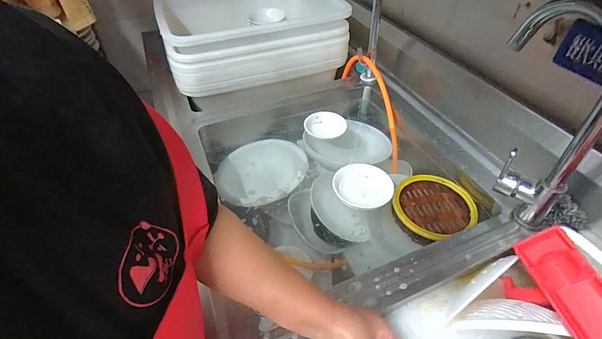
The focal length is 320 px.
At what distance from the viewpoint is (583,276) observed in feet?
1.39

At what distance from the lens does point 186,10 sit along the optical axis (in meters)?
1.06

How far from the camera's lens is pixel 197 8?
41.66 inches

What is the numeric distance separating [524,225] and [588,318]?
0.20m

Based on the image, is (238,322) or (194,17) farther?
(194,17)

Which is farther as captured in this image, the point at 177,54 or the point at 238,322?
the point at 177,54

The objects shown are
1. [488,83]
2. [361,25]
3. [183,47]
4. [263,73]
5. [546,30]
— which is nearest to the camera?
[546,30]

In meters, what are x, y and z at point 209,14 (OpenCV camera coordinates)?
(-0.305, -0.516, 1.066)

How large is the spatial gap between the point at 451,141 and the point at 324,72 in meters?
0.42

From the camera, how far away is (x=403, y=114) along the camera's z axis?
2.812 feet

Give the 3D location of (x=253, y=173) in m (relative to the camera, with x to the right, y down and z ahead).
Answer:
(-0.110, 0.008, 0.745)

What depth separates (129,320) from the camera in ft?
0.75

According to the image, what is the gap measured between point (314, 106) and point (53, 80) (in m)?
0.75

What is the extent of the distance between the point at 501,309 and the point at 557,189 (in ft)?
0.70

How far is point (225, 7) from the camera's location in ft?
3.54

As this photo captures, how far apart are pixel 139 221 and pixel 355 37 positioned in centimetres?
98.8

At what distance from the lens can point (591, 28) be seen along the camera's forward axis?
508 mm

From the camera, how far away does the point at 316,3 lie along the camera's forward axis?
0.99 m

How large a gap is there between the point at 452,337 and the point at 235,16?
1.08 meters

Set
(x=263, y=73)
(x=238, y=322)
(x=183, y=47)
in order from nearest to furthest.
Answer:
(x=238, y=322) < (x=183, y=47) < (x=263, y=73)

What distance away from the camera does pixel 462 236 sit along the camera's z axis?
1.881 ft

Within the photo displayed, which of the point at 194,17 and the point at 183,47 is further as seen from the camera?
the point at 194,17

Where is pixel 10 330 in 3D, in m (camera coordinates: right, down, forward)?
(-0.144, 0.080, 0.158)
